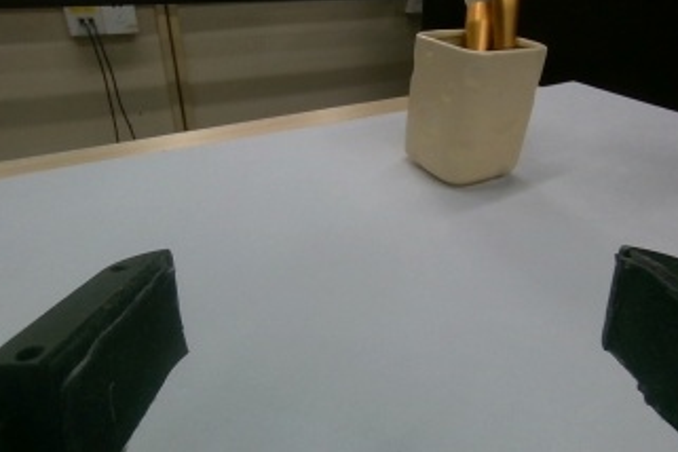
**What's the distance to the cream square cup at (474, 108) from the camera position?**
About 34.0 cm

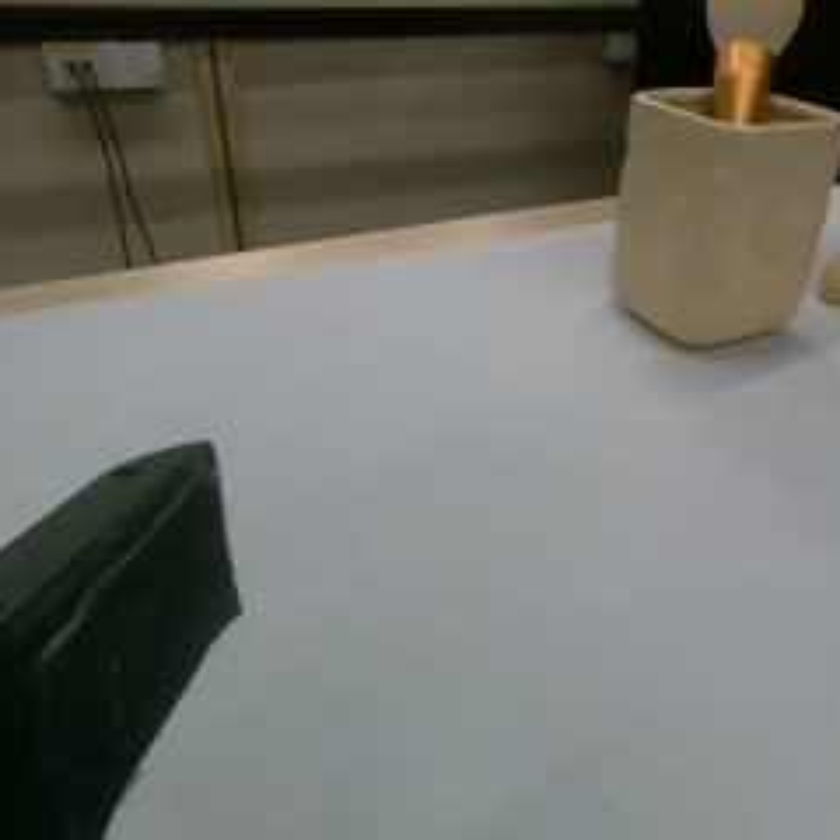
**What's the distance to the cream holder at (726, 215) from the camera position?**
About 33.5 cm

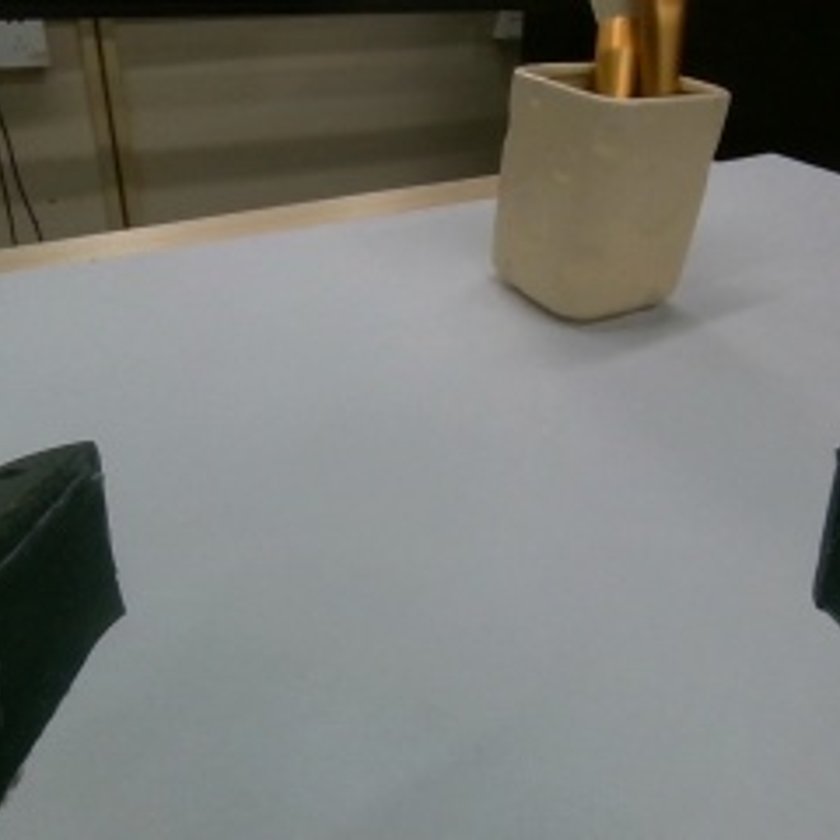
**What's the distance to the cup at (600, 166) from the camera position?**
About 33.5 cm

